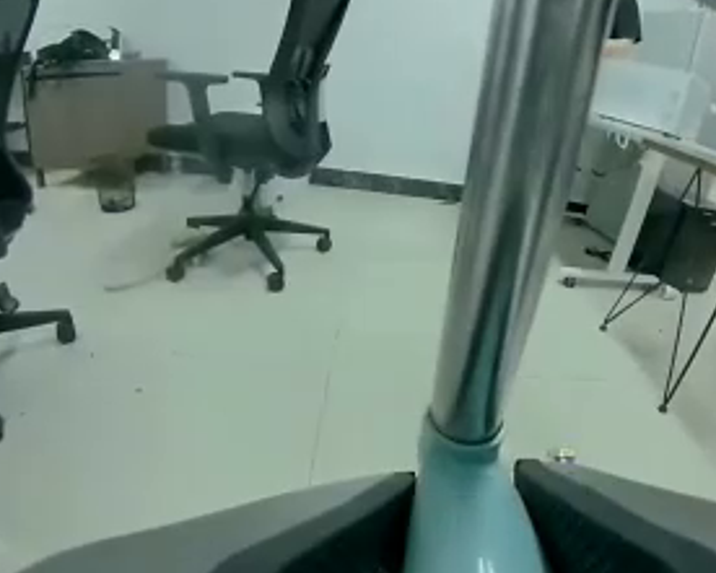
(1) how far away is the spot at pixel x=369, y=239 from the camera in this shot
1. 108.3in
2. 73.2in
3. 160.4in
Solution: 2.
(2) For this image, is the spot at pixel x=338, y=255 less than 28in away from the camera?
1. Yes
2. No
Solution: 2.
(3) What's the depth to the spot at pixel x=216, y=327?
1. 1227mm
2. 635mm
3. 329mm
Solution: 1.
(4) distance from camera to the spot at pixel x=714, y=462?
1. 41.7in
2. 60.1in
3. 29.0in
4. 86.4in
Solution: 3.
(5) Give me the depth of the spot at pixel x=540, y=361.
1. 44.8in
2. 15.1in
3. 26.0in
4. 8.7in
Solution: 1.
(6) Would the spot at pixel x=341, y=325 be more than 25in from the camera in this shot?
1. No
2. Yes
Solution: 2.
